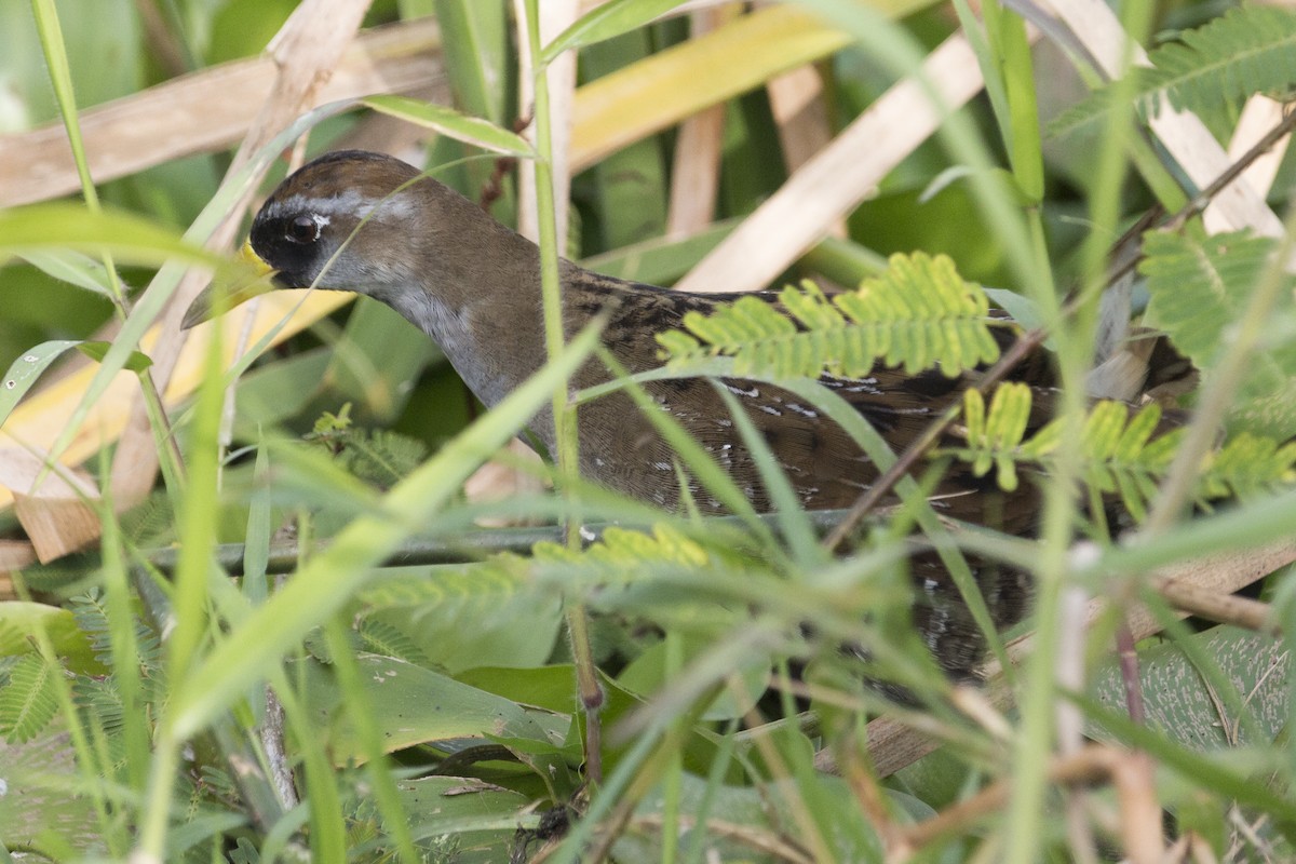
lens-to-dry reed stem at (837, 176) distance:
451 millimetres
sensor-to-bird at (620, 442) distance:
376 millimetres
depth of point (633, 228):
501 millimetres
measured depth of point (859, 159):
452 millimetres
